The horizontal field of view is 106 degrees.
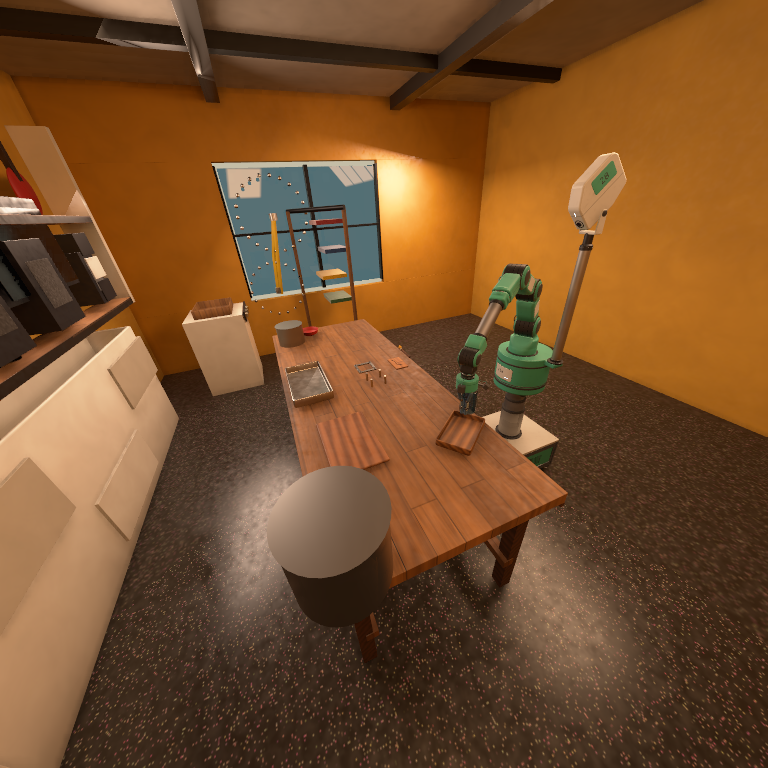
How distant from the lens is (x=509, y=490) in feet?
4.014

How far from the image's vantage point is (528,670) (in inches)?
53.74

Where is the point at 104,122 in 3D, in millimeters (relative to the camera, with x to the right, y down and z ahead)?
(-2873, -2688, 2986)

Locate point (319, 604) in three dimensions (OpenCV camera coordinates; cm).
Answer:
(-17.4, 59.5, 78.5)

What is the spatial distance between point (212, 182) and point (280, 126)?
3.493 ft

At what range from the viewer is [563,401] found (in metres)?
3.148

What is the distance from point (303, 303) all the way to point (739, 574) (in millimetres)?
4969

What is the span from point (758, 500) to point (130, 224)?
20.826ft

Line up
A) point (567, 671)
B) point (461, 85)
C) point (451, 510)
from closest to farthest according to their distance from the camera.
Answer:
point (451, 510) → point (567, 671) → point (461, 85)

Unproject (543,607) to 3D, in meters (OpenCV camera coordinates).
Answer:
(0.863, 1.209, 1.572)

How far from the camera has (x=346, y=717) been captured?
1272 millimetres

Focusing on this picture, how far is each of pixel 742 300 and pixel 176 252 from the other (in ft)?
19.293

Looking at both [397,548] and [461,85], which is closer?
[397,548]

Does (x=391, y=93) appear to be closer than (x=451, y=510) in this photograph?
No

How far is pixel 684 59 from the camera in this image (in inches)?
96.07

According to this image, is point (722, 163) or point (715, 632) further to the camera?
point (722, 163)

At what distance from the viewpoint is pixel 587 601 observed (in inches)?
62.33

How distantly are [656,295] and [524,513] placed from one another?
3269 millimetres

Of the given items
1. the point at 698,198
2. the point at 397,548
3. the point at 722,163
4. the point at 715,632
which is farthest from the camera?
the point at 698,198

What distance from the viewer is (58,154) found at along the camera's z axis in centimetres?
232.0

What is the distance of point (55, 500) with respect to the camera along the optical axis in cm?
147.3

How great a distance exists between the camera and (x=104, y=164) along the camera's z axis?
311.6cm

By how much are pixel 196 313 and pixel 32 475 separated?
7.468ft
